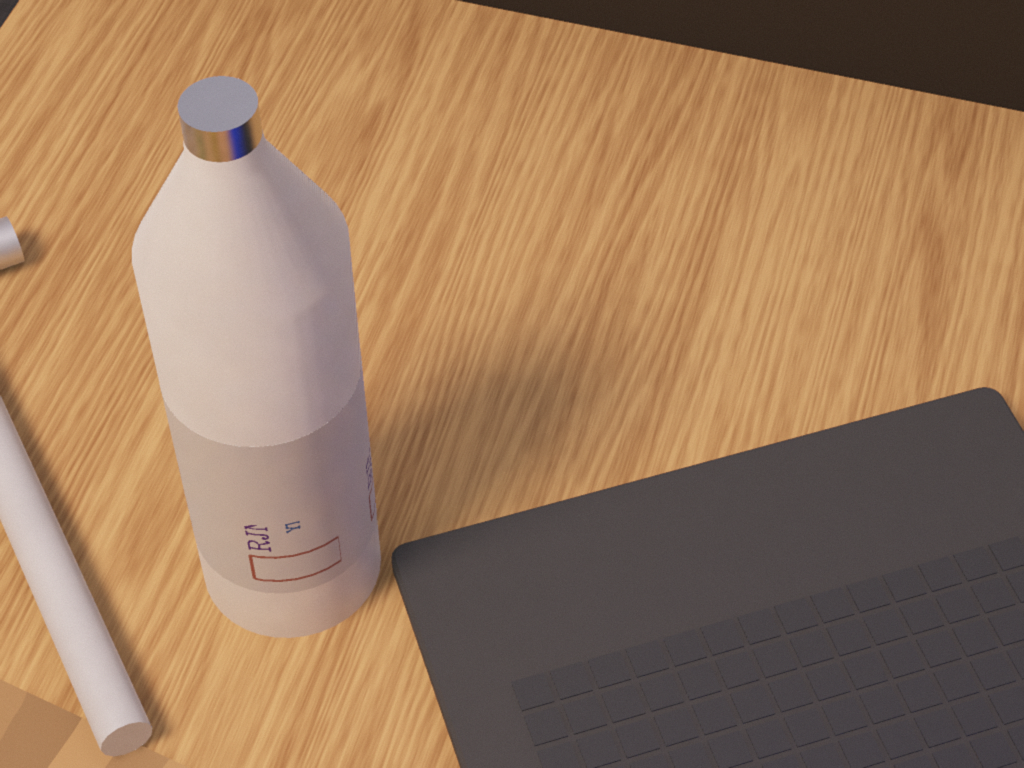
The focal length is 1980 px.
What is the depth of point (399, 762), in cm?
91.4
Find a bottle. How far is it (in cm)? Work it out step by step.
Pixel: (260, 371)
Edge pixels: (159, 378), (358, 333)
Apparent size = sqrt((358 - 159)^2 + (378 - 333)^2) = 204 px
Actual size ≈ 8.5 cm
Depth = focal length * actual size / apparent size = 1980 * 8.5 / 204 = 82.5 cm
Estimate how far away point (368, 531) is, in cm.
93.5
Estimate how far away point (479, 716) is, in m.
0.915
